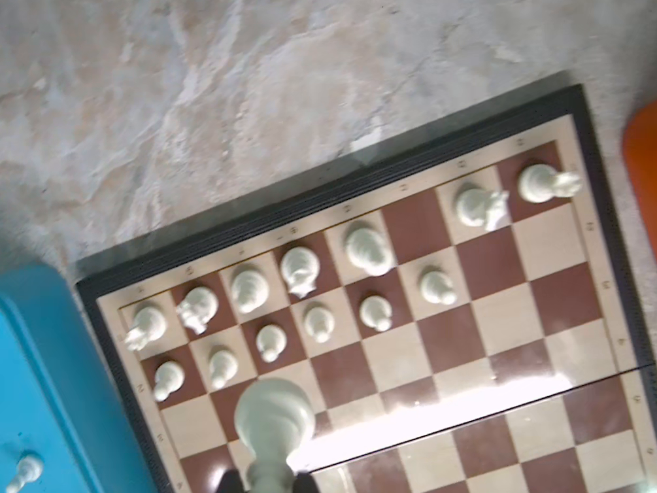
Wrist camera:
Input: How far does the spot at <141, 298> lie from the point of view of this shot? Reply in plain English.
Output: About 23.8 cm from the camera.
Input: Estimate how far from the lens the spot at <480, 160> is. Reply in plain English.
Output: I'd estimate 24.3 cm.
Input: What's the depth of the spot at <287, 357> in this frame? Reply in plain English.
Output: About 25.0 cm from the camera.
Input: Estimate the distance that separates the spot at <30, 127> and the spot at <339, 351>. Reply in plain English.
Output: Roughly 21.5 cm in a straight line.
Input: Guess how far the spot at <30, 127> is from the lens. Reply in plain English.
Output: Roughly 23.2 cm.
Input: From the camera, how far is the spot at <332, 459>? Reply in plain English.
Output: I'd estimate 26.2 cm.
